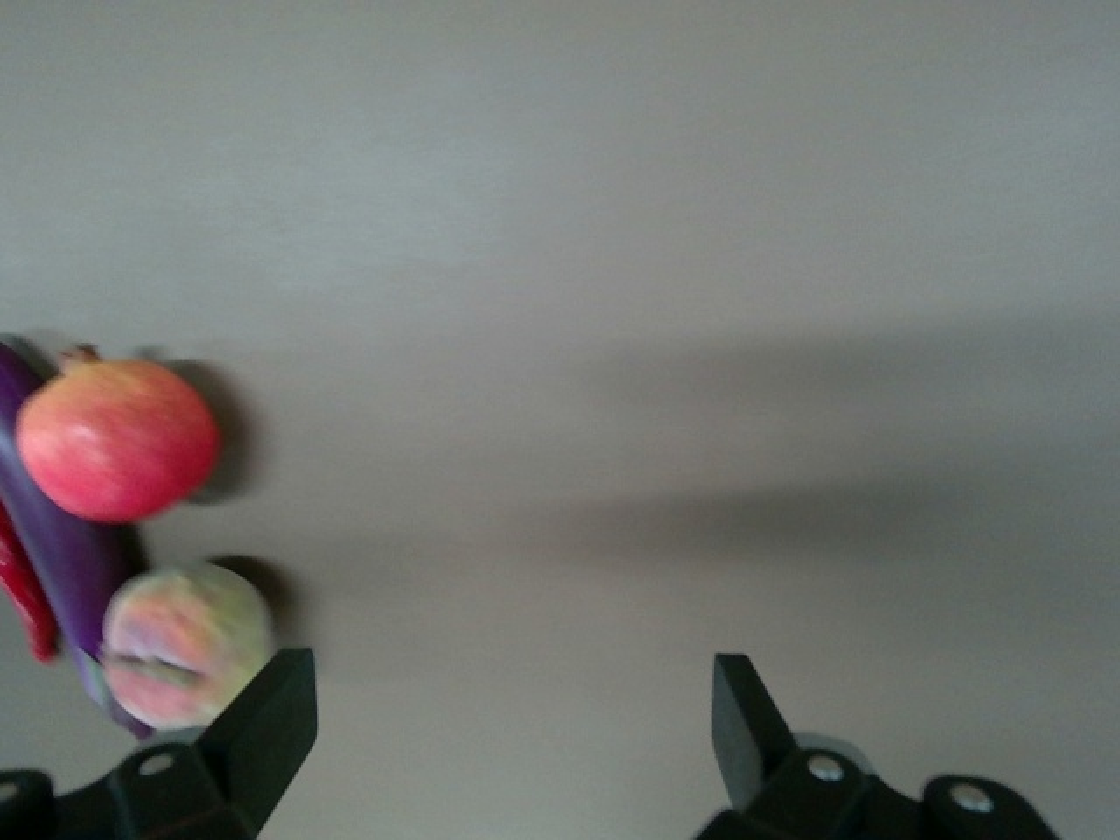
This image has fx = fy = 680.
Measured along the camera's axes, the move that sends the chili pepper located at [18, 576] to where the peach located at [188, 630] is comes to 124 mm to the right, 14 mm down and 51 mm back.
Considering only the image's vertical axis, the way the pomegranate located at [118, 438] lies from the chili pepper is up.
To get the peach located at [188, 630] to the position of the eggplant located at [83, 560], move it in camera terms 71 mm to the left, 28 mm up and 27 mm forward.
